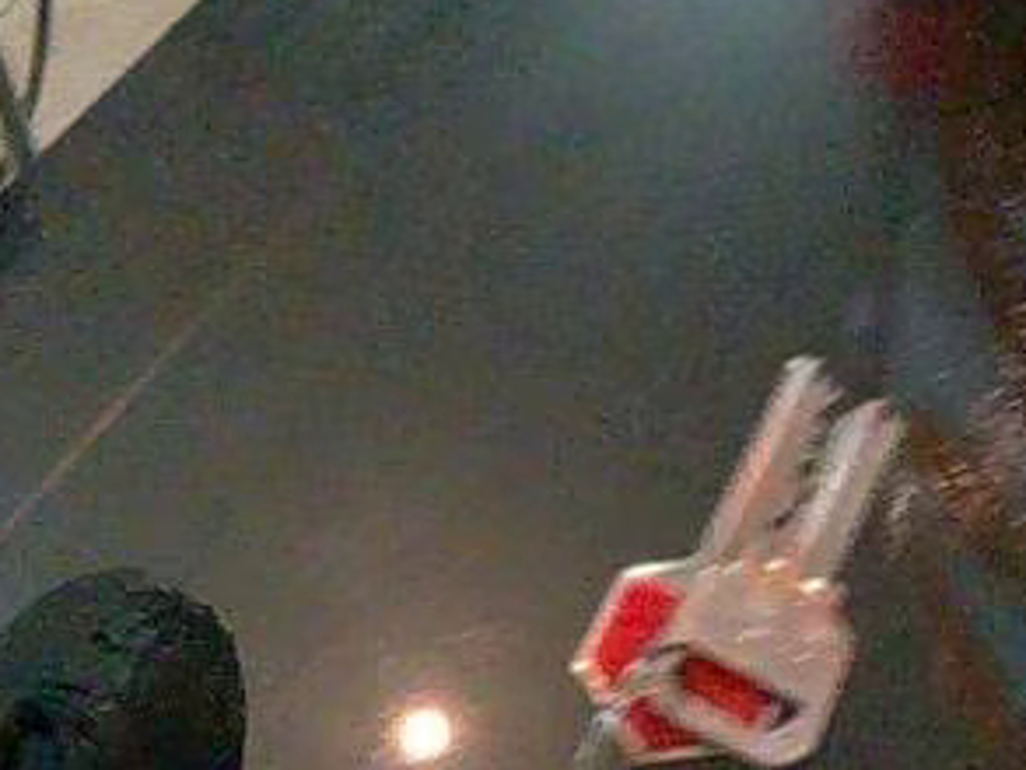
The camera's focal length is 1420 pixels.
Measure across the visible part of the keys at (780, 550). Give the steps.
Real size ≈ 5.1 cm
Opposite edges: (658, 764), (865, 403)
Size in pixels = √((865 − 658)² + (764 − 403)²) = 416 px
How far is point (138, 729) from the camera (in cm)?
8.3
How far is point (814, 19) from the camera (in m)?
0.22
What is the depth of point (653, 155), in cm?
21.4
